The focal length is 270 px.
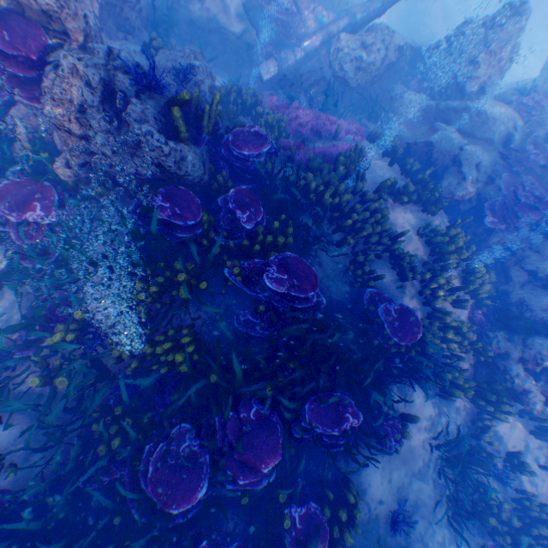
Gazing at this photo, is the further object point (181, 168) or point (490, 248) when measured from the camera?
point (490, 248)

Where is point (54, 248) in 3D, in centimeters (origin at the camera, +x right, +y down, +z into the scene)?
(-408, -47, 509)

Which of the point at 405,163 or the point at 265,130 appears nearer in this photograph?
the point at 265,130

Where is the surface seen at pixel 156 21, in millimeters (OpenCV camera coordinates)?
(-3733, -7995, 8688)

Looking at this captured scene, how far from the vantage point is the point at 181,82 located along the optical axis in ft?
20.2

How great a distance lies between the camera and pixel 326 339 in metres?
5.08

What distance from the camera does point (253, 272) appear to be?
4.98m

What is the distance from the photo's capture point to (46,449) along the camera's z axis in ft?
15.4

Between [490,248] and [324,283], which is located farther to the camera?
[490,248]

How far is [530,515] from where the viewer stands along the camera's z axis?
7.25 meters

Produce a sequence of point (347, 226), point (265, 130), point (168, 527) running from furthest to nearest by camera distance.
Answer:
point (265, 130) > point (347, 226) > point (168, 527)

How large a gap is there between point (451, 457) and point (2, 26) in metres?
12.9

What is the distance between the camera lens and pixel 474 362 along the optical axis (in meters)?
7.96

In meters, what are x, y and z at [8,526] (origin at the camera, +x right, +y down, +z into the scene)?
(-3.79, 3.59, 3.90)

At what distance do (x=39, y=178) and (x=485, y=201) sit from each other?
1233 centimetres

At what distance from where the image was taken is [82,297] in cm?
534

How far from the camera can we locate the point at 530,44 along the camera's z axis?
30812 mm

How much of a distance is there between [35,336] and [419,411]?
8660 millimetres

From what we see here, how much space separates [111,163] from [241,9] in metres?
10.3

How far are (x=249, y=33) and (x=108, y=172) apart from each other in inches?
393

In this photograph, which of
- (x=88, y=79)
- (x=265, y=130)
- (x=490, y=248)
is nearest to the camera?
(x=88, y=79)

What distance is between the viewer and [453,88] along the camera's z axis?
11.0 metres

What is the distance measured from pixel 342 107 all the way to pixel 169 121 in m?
9.89
